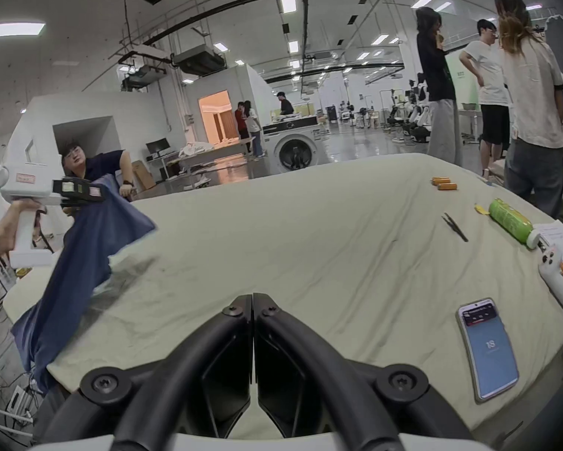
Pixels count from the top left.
The camera is separated from the spot at 338,79 by 6.769 m.
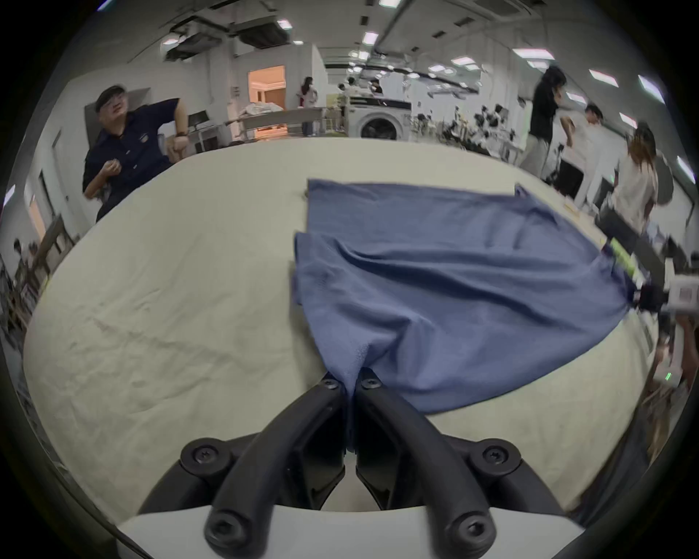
The camera is separated from the spot at 224,384 by 0.111 m.
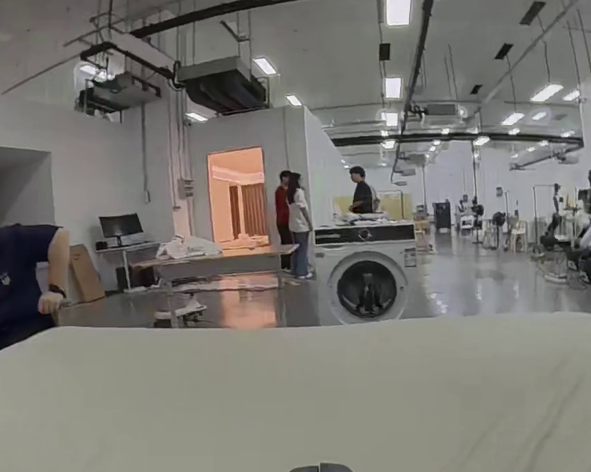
The camera is separated from the spot at 396,328 by 1.070 m.
